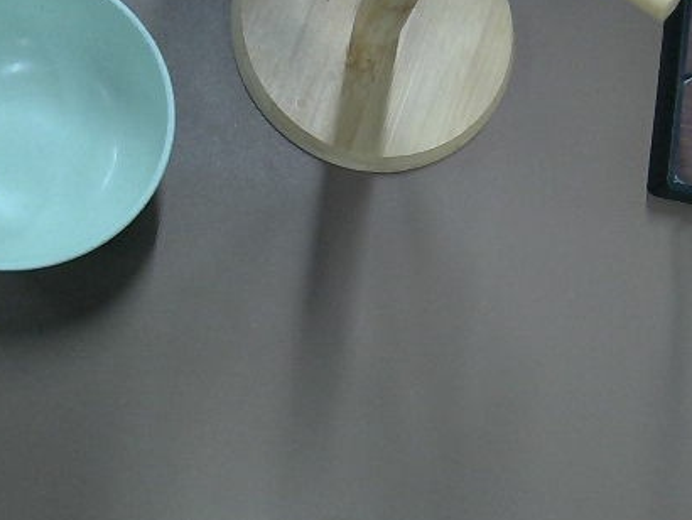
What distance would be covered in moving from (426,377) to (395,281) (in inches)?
2.01

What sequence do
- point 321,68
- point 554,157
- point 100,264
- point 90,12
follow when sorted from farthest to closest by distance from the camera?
point 554,157 > point 321,68 > point 100,264 > point 90,12

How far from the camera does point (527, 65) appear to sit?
0.434 meters

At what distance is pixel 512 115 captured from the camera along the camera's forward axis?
427 millimetres

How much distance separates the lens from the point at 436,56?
41.3 cm

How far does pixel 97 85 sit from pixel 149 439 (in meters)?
0.169

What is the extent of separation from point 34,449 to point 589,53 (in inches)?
13.98

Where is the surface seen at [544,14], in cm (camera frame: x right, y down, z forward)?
(10.8, -13.4, 44.2)

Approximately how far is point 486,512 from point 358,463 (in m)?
0.070

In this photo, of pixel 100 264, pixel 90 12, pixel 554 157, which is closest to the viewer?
pixel 90 12

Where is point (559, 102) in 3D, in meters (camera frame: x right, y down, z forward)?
(0.115, -0.085, 0.434)

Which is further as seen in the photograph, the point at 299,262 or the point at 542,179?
the point at 542,179

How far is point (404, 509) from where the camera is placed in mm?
380

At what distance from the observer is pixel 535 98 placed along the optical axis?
0.432 meters

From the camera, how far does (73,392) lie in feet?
1.179

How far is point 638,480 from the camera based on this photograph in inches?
15.98

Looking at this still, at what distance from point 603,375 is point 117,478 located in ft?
0.823

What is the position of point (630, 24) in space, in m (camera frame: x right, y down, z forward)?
(0.158, -0.131, 0.451)

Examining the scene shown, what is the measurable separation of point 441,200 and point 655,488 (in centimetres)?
18.6

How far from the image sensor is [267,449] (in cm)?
37.2

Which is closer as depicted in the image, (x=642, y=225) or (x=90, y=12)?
(x=90, y=12)

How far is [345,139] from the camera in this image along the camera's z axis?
39.7 cm

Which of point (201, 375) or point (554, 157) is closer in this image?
point (201, 375)
